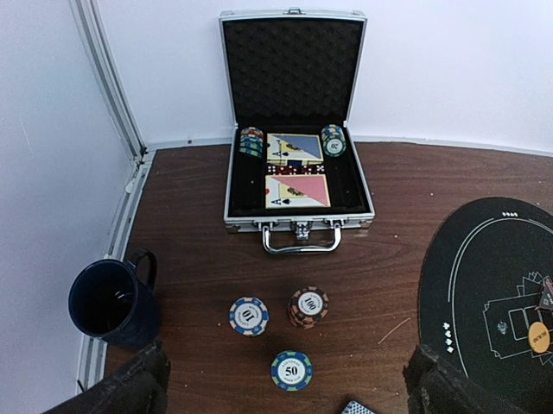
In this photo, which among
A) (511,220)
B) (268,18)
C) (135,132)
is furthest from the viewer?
(135,132)

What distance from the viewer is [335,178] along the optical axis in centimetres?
44.6

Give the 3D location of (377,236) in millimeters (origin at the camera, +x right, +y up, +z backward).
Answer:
(135, -31, -406)

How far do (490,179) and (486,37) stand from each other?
27.8 centimetres

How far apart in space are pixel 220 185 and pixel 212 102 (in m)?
0.158

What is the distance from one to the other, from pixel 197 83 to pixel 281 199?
256mm

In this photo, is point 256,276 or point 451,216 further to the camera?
point 451,216

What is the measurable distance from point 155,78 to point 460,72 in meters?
0.548

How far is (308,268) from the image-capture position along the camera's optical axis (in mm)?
375

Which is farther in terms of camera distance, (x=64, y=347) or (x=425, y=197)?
(x=425, y=197)

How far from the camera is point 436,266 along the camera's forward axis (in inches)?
14.62

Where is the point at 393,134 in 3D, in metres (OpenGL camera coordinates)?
(0.223, 0.165, -0.546)

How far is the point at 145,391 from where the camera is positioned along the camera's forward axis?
0.249 ft

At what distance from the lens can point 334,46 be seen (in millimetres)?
372

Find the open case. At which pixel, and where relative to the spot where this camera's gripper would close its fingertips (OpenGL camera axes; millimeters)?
(293,72), offset (14, 274, -321)

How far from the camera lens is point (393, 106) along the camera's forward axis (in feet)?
1.617

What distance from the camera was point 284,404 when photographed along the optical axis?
0.273 metres

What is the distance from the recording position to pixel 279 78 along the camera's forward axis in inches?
16.67
